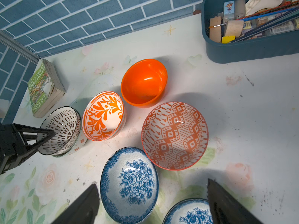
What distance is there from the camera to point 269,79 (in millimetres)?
251

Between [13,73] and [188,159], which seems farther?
[13,73]

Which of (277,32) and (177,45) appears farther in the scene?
(177,45)

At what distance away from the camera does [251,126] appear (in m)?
0.235

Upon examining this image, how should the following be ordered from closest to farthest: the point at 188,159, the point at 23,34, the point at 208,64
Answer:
the point at 188,159 < the point at 208,64 < the point at 23,34

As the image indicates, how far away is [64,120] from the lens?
0.338 m

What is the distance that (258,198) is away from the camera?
197mm

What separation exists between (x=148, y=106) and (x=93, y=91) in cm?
23.3

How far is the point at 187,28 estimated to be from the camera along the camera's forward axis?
36.9 cm

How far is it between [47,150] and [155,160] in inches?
10.44

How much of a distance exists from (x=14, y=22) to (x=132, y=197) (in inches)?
29.18

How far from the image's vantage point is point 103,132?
1.039ft

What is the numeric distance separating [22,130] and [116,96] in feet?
0.615

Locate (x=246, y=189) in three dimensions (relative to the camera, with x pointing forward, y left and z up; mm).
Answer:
(206, -163, -121)

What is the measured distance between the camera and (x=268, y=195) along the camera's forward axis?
0.640 feet

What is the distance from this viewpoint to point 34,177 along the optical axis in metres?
0.381

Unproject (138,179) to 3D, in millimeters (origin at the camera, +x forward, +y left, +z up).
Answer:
(264, 22, -133)
